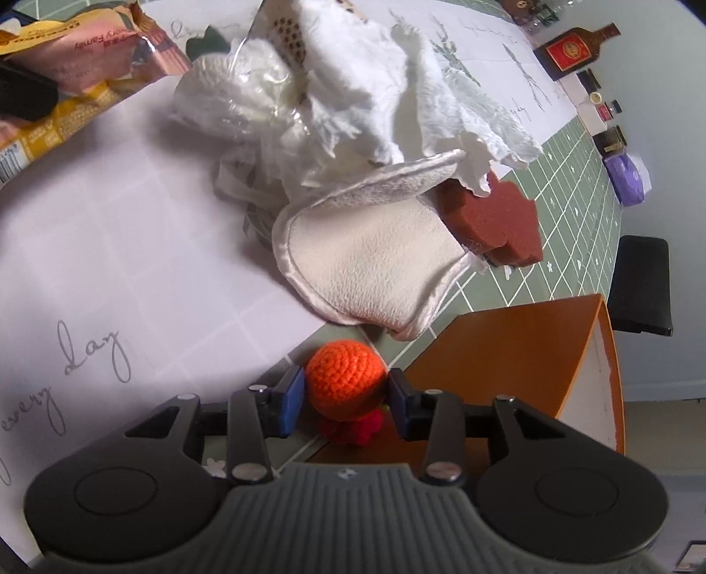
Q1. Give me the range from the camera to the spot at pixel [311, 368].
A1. about 0.146 meters

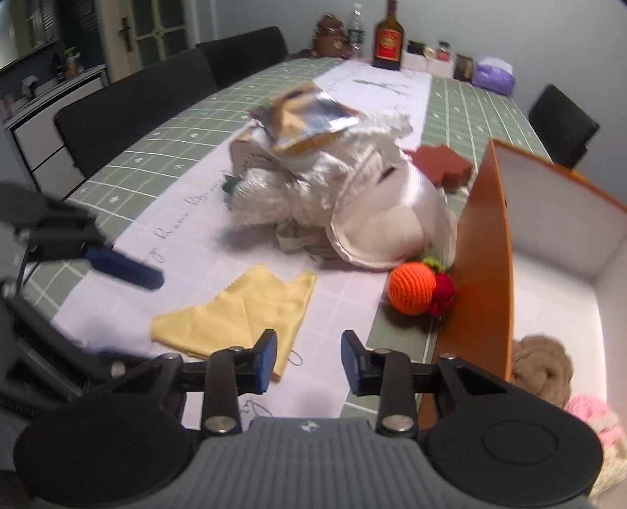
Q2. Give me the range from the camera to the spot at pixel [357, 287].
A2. about 0.261 meters

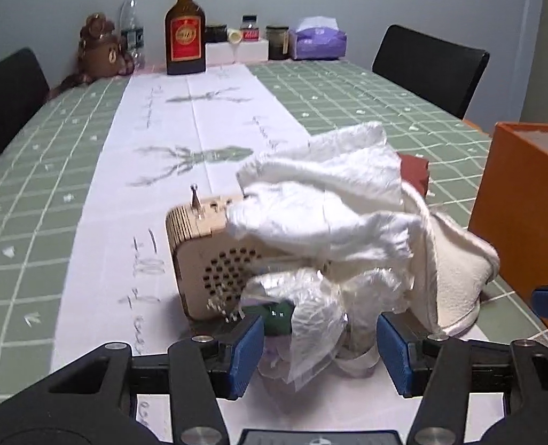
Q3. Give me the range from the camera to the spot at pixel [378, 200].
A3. about 0.248 meters

